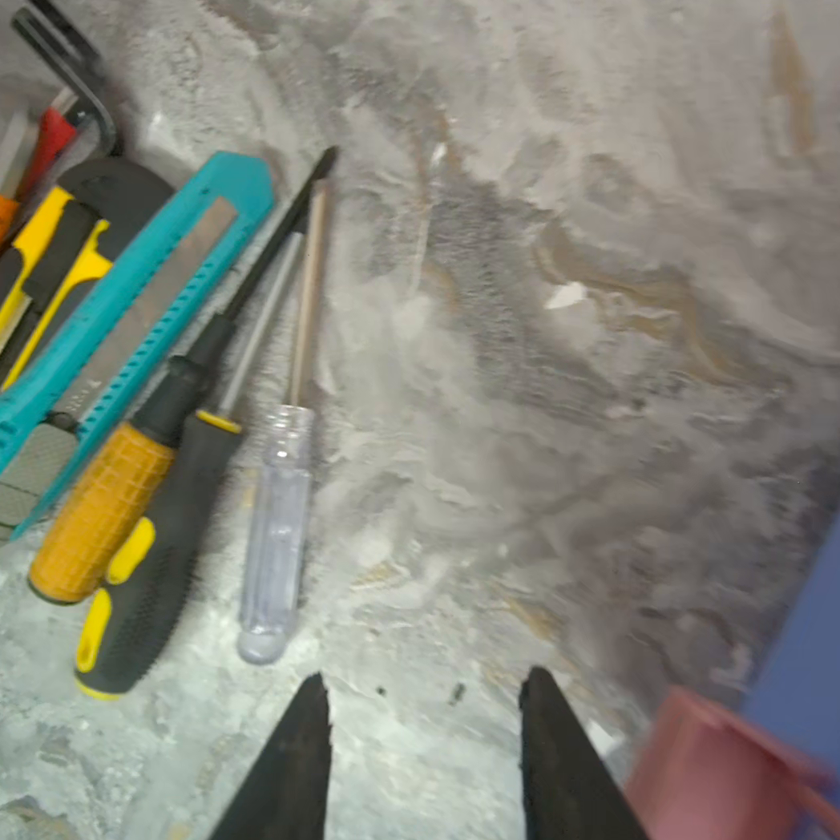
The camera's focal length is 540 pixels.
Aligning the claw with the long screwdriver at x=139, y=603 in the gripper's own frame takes 0.079 metres left and 0.033 metres down.
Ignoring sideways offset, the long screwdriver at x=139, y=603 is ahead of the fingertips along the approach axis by 0.055 metres.
